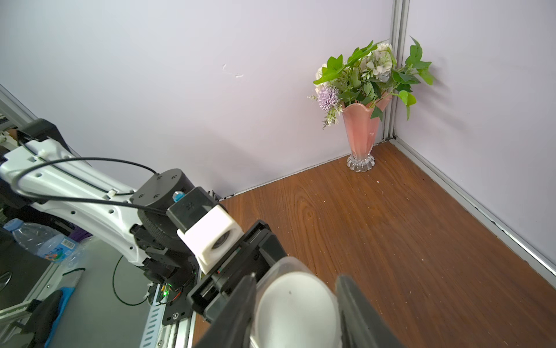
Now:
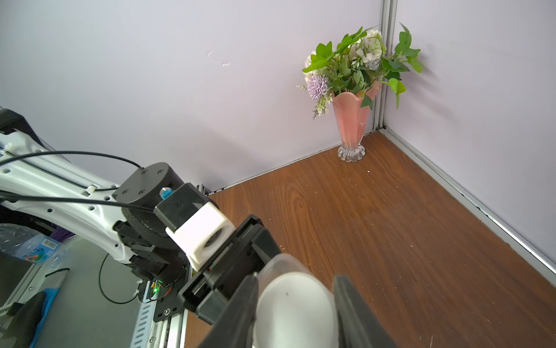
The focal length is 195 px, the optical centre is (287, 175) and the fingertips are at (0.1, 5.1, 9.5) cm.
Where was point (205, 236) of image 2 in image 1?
[213, 237]
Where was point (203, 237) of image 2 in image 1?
[211, 238]
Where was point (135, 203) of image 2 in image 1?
[149, 206]
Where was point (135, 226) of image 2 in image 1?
[149, 229]
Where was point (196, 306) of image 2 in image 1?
[204, 308]
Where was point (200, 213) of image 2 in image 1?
[209, 215]
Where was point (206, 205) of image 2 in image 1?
[215, 207]
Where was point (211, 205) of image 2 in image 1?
[219, 208]
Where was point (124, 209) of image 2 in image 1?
[140, 211]
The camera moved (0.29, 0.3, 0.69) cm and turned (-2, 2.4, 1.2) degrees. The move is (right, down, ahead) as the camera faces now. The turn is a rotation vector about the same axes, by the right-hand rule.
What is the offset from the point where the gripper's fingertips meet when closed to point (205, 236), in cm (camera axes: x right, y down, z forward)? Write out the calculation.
Match in image 1: (213, 237)
Lens distortion: small
Without the rotation = (213, 237) rotated by (2, -2.4, -1.2) degrees = (206, 232)
Parallax in y = 232 - 236 = -4 px, too small to triangulate
Depth by eye ≈ 15.2 cm
Right of the camera ≈ -6.4 cm
Down from the camera ≈ 4.4 cm
From the fingertips = (right, down, depth) - fingertips = (-6.4, 4.4, 15.2) - (0.1, 5.1, 9.5) = (-6.5, -0.7, 5.7) cm
Would the fingertips close on that exact spot? no
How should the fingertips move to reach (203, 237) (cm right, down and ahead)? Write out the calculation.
Match in image 1: (211, 238)
Lens distortion: small
Without the rotation = (211, 238) rotated by (2, -2.4, -1.2) degrees = (204, 233)
Parallax in y = 233 - 237 = -4 px, too small to triangulate
Depth by eye ≈ 15.2 cm
Right of the camera ≈ -6.6 cm
Down from the camera ≈ 4.5 cm
From the fingertips = (right, down, depth) - fingertips = (-6.6, 4.5, 15.2) - (0.1, 5.1, 9.5) = (-6.7, -0.6, 5.7) cm
Would the fingertips close on that exact spot? no
